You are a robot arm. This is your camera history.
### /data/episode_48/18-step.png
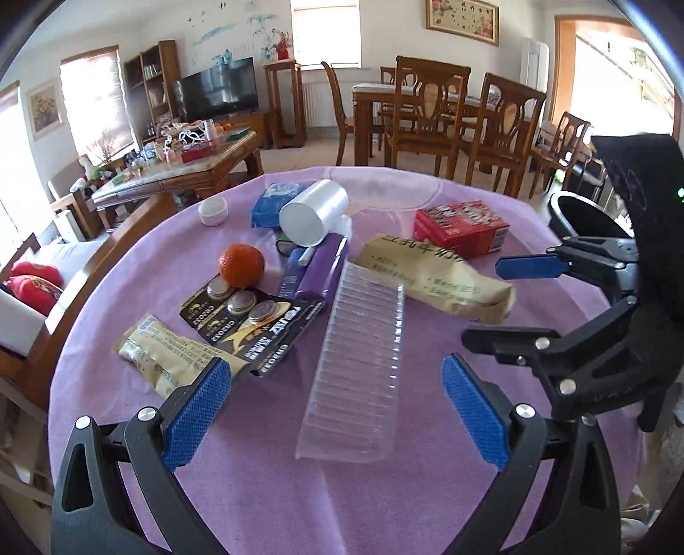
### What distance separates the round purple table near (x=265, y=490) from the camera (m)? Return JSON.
{"value_m": 0.102}

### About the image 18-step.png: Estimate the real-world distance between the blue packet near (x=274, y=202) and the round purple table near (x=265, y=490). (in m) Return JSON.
{"value_m": 0.247}

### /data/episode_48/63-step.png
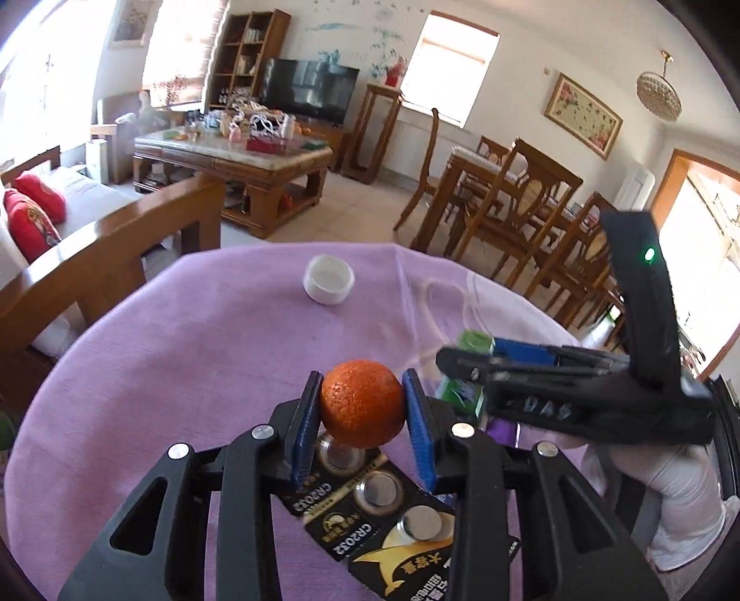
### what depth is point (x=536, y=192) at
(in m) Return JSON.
{"value_m": 1.199}

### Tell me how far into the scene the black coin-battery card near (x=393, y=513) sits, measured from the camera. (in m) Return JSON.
{"value_m": 0.115}

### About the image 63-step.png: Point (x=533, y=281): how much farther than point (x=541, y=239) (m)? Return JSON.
{"value_m": 0.208}

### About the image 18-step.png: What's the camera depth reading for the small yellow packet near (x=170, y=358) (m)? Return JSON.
{"value_m": 0.139}

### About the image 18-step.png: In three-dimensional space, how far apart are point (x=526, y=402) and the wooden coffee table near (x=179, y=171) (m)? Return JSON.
{"value_m": 1.784}

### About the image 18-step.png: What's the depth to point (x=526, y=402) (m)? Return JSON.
{"value_m": 0.121}

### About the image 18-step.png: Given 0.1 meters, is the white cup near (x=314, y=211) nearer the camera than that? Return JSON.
{"value": false}

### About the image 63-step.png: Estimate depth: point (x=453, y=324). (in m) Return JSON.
{"value_m": 0.241}

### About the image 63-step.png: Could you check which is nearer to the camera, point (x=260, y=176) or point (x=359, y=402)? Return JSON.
{"value": "point (x=359, y=402)"}

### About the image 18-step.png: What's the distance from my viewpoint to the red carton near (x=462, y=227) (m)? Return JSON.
{"value_m": 0.195}

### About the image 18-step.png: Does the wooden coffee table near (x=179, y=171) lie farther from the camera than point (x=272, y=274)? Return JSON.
{"value": true}

